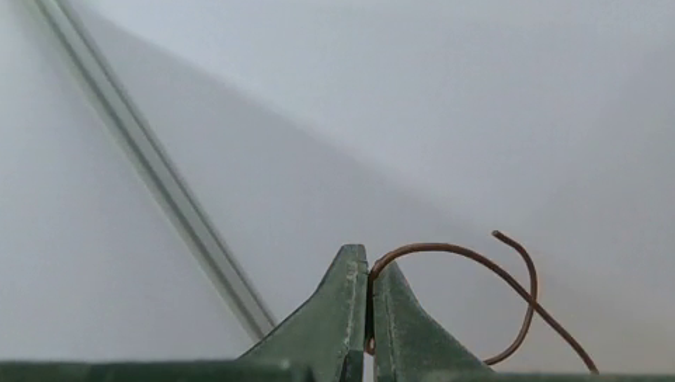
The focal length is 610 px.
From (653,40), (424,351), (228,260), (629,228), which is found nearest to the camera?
(424,351)

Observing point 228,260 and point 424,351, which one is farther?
point 228,260

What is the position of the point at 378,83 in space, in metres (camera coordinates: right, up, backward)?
(0.046, 0.119, -0.670)

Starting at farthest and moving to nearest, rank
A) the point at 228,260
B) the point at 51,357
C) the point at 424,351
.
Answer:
the point at 228,260, the point at 51,357, the point at 424,351

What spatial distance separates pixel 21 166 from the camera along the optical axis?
55.0 cm

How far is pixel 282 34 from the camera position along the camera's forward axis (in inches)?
26.17

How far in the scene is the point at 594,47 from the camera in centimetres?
62.8

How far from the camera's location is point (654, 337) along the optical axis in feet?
2.40

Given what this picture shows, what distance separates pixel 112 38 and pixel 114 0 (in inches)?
1.62

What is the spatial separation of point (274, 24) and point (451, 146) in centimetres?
23.7

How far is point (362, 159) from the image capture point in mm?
702

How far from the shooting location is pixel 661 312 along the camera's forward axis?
71.8cm

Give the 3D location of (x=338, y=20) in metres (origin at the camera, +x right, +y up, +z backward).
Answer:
(0.002, 0.183, -0.651)

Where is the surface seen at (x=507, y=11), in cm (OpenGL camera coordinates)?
(17.9, 18.8, -62.6)

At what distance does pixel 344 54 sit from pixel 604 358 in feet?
1.59

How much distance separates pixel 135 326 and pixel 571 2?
0.55 m

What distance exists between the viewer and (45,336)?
1.628 ft

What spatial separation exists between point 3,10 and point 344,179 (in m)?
0.39

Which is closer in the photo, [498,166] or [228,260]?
[498,166]

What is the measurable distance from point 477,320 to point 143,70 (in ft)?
1.63

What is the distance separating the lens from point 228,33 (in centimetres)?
67.2

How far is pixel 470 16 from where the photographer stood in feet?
2.08

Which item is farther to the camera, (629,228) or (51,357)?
(629,228)
